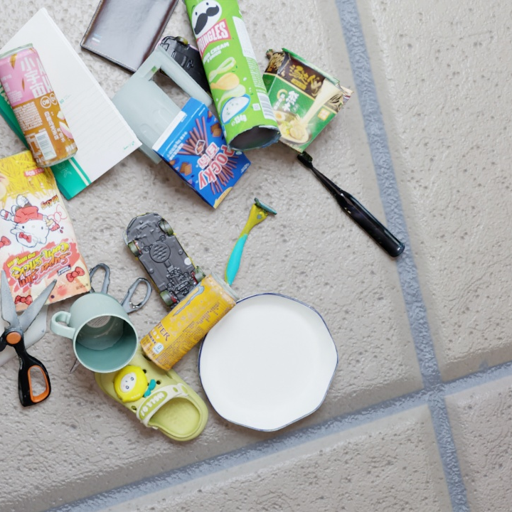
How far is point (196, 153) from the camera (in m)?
0.864
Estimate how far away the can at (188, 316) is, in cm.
90.9
